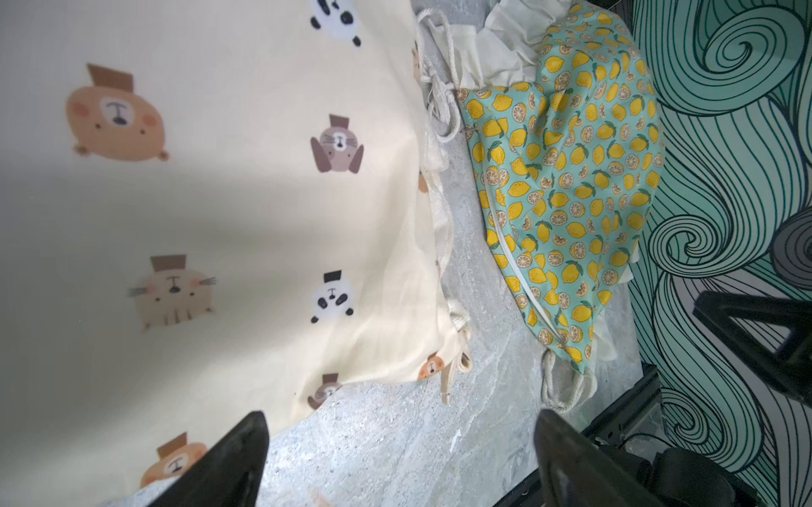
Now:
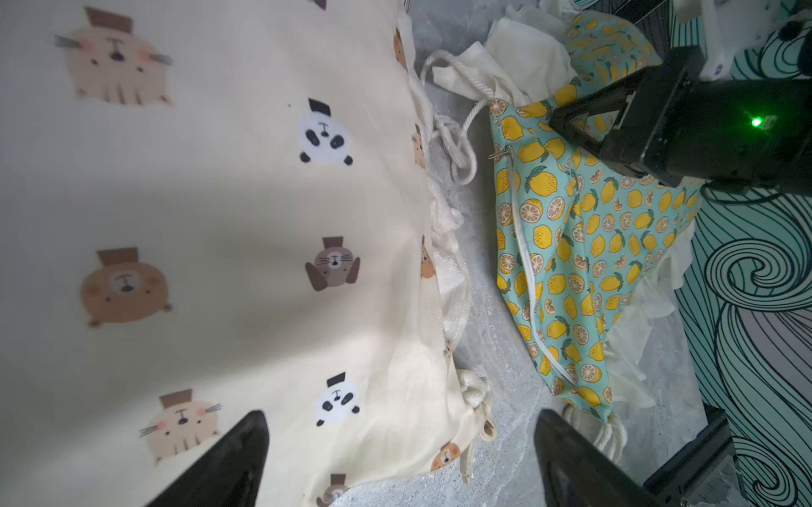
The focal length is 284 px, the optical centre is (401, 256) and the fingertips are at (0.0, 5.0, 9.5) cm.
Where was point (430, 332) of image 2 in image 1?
[424, 239]
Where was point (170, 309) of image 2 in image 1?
[167, 159]
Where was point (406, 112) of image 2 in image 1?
[408, 23]
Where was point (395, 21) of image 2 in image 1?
out of view
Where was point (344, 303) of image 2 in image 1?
[345, 192]
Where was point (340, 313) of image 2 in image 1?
[341, 203]
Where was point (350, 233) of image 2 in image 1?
[356, 116]
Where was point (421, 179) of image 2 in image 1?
[418, 93]
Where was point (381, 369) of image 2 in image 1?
[377, 271]
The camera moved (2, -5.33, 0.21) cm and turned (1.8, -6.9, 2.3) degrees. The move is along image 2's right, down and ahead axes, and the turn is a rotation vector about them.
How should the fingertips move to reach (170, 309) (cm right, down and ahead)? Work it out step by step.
Match in image 1: (167, 159)
Lens distortion: small
With the camera's turn undone = (167, 159) rotated by (-1.8, 6.9, -2.3) degrees = (218, 184)
Disparity in y = 184 - 309 = -125 px
Pixels from centre = 184 - 256 = -72 px
Depth = (focal length * move down - pixels from centre * move ahead) / disparity = (284 * (-5.33) - (-72) * 0.21) / (-125) = (-1513.72 - (-15.12)) / (-125) = -1498.6 / (-125) = 12.0 cm
Right of the camera = (x - centre x) * depth / focal length = (170 - 401) * 12.0 / 284 = -9.8 cm
Down from the camera = (y - centre y) * depth / focal length = (309 - 256) * 12.0 / 284 = 2.2 cm
From the fingertips = (right, down, depth) - fingertips = (-9.8, 2.2, 12.0) - (0.0, 5.0, 9.5) = (-9.8, -2.8, 2.5) cm
Is that point where the fingertips would close? no
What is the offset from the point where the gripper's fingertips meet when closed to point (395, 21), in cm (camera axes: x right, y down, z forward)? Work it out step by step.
Match in image 1: out of view, so can't triangulate
Depth ~ 21.7 cm
Right of the camera ~ -0.4 cm
Down from the camera ~ -16.8 cm
From the fingertips = (right, down, depth) - fingertips = (-0.4, -16.8, 21.7) - (0.0, 5.0, 9.5) = (-0.4, -21.8, 12.2) cm
Is that point where the fingertips would close? no
